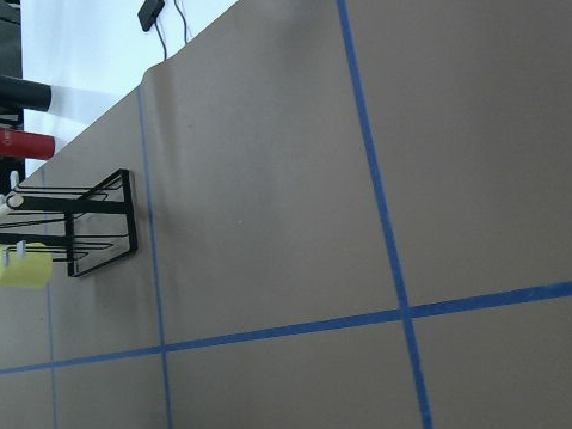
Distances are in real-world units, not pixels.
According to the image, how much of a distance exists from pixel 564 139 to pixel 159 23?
803mm

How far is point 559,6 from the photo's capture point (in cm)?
40.3

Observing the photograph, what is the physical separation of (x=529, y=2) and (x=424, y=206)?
0.571 feet

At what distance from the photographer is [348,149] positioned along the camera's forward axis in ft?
1.764

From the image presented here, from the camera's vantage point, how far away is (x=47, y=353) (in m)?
1.054

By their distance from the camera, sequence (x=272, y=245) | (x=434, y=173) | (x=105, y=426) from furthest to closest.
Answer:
(x=105, y=426) > (x=272, y=245) > (x=434, y=173)

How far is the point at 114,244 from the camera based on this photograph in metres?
0.873

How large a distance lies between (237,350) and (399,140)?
12.27 inches

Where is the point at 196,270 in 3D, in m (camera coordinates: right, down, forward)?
(-0.116, 0.073, 0.710)

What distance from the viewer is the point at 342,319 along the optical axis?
53.4cm

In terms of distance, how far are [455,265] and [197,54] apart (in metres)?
0.457

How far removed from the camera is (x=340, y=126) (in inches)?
21.53

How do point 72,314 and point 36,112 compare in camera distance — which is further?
point 36,112

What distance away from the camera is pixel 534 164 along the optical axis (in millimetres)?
411

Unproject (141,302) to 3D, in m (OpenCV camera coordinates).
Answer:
(-0.213, 0.130, 0.805)

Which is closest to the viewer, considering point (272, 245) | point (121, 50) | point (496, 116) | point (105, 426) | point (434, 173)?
point (496, 116)

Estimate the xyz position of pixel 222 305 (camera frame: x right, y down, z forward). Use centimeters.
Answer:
(-7.7, 11.0, 66.7)

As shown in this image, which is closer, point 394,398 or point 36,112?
point 394,398

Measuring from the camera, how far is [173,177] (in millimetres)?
760

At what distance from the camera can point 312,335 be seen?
559mm

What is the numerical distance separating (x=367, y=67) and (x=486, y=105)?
0.130 metres

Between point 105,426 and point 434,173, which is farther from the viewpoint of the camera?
point 105,426
